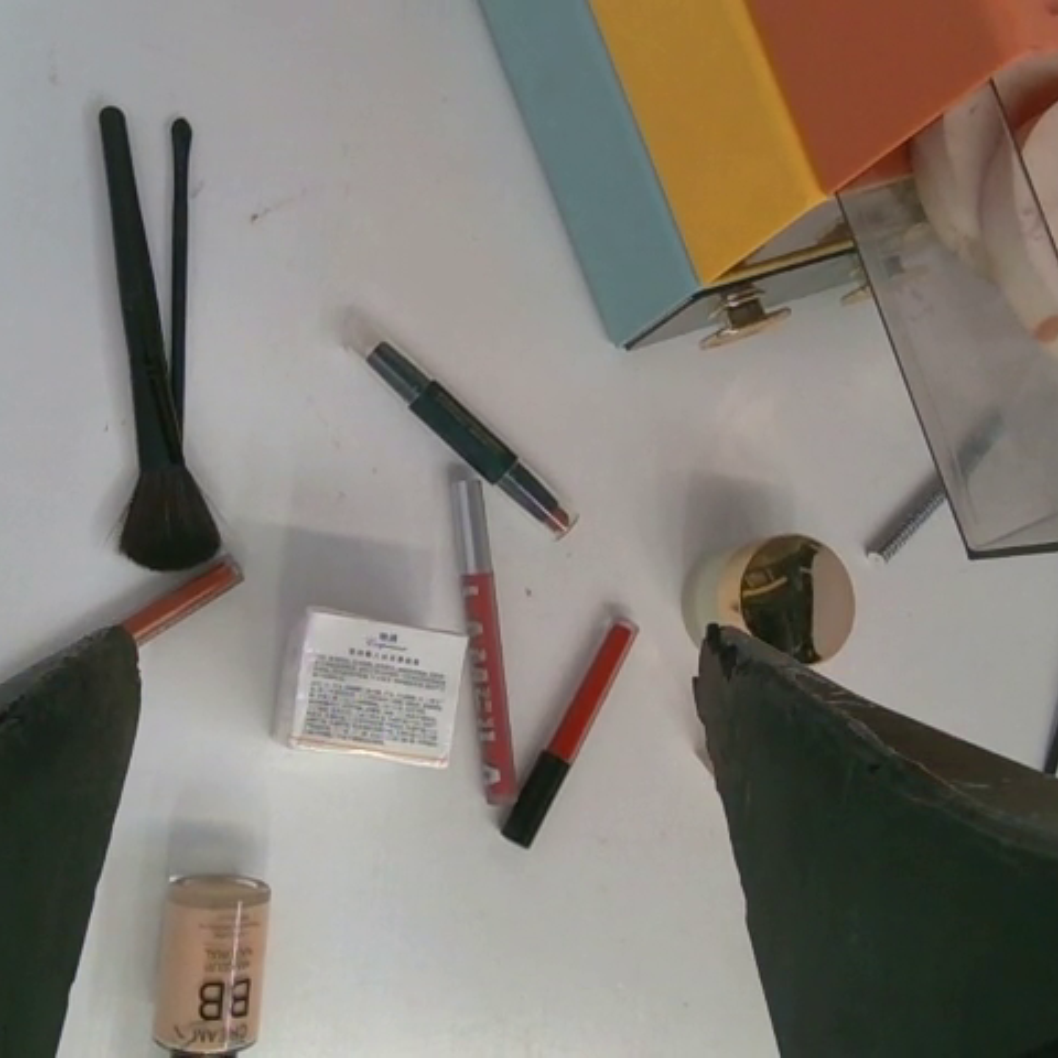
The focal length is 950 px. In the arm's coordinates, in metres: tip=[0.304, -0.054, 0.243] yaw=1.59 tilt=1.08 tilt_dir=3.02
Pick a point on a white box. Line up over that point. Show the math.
White box: pixel (371, 671)
Where the gripper would land: (276, 683)
Error right in the image ≈ 0.029 m
Error up in the image ≈ 0.003 m
Image right, in the arm's axes = (cos(yaw), sin(yaw)) = (cos(1.59), sin(1.59)) = (-0.019, 1.000)
Image up, in the arm's axes = (-sin(yaw), cos(yaw)) = (-1.000, -0.019)
Move = error right · image right + error up · image up = 0.029 · (-0.019, 1.000) + 0.003 · (-1.000, -0.019) = (-0.004, 0.029) m
Goal = tip + move = (0.304, -0.054) + (-0.004, 0.029) = (0.300, -0.025) m
Distance to move = √((-0.004)² + 0.029²) = 0.029 m
Lined up to begin with (within 0.02 m)? 0.029 ≥ 0.02, so no
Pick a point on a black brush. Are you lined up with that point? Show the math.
Black brush: pixel (170, 530)
Where the gripper would land: (276, 683)
Error right in the image ≈ -0.040 m
Error up in the image ≈ 0.057 m
Image right, in the arm's axes = (cos(yaw), sin(yaw)) = (cos(1.59), sin(1.59)) = (-0.019, 1.000)
Image up, in the arm's axes = (-sin(yaw), cos(yaw)) = (-1.000, -0.019)
Move = error right · image right + error up · image up = -0.040 · (-0.019, 1.000) + 0.057 · (-1.000, -0.019) = (-0.056, -0.041) m
Goal = tip + move = (0.304, -0.054) + (-0.056, -0.041) = (0.248, -0.095) m
Distance to move = √((-0.056)² + (-0.041)²) = 0.069 m
Lined up (within 0.02 m)? 0.069 ≥ 0.02, so no
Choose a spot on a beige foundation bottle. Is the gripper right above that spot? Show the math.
Beige foundation bottle: pixel (210, 986)
Where the gripper would land: (276, 683)
Error right in the image ≈ -0.021 m
Error up in the image ≈ -0.102 m
Image right, in the arm's axes = (cos(yaw), sin(yaw)) = (cos(1.59), sin(1.59)) = (-0.019, 1.000)
Image up, in the arm's axes = (-sin(yaw), cos(yaw)) = (-1.000, -0.019)
Move = error right · image right + error up · image up = -0.021 · (-0.019, 1.000) + (-0.102) · (-1.000, -0.019) = (0.102, -0.019) m
Goal = tip + move = (0.304, -0.054) + (0.102, -0.019) = (0.406, -0.073) m
Distance to move = √(0.102² + (-0.019)²) = 0.104 m
Lined up (within 0.02 m)? 0.104 ≥ 0.02, so no
